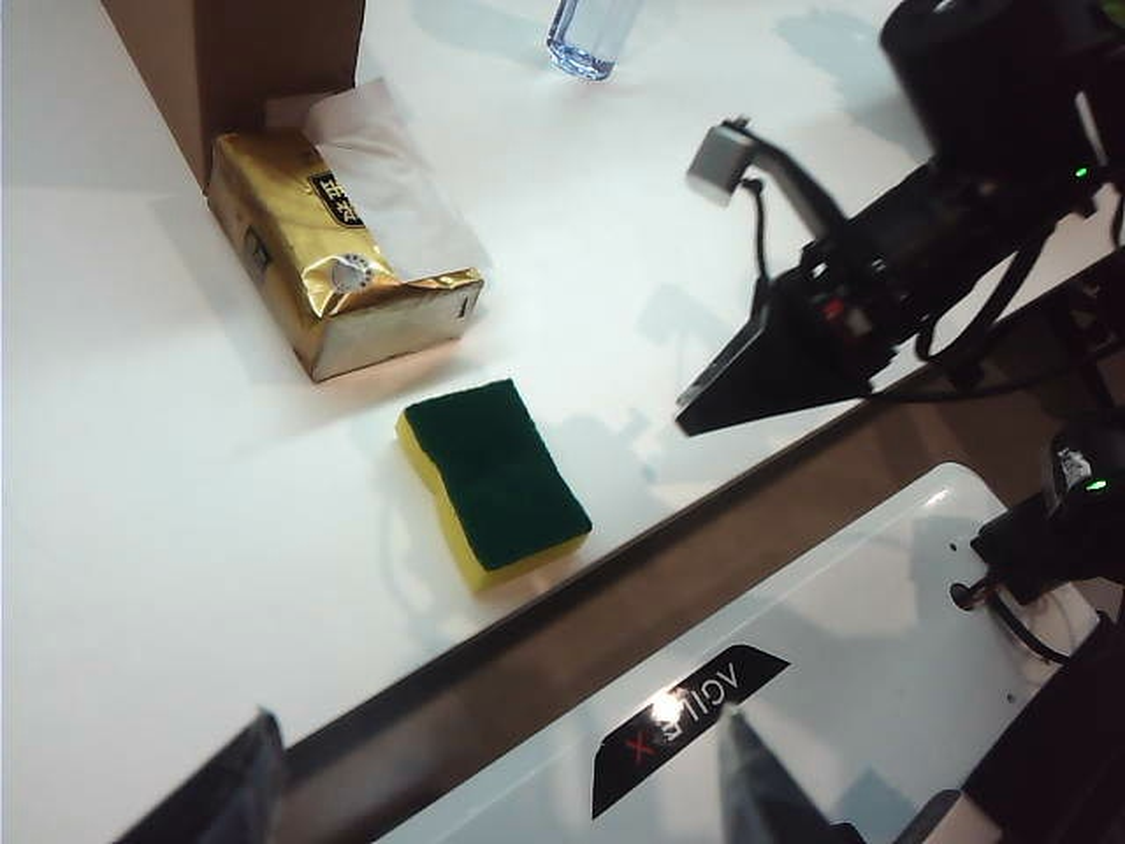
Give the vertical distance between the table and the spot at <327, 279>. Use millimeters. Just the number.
58
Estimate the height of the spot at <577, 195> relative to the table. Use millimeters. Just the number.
0
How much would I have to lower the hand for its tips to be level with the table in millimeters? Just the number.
299
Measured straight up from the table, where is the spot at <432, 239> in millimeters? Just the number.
57
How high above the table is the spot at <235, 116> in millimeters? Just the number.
59
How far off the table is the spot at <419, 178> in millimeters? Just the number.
58
